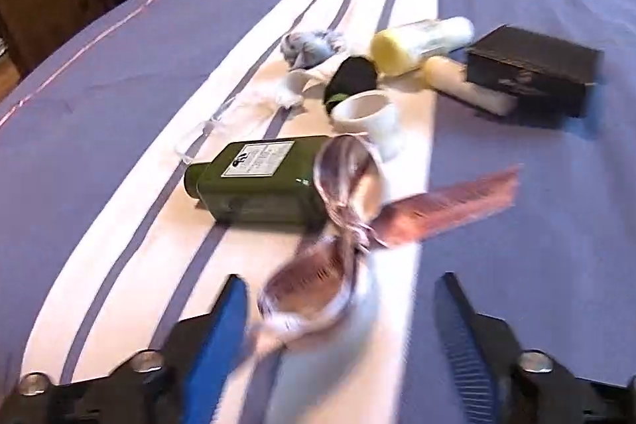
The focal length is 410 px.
In reality, the dark green bottle at (259, 179) is 44 millimeters wide.
The real-world distance between the black box at (531, 73) and the white cup at (369, 116) is approximately 87 millimeters.
Of the black box and the yellow-capped bottle at (418, 43), the one with the larger depth is the yellow-capped bottle.
Checking the pink ribbon against the white cup, the farther from the camera turns out to be the white cup.
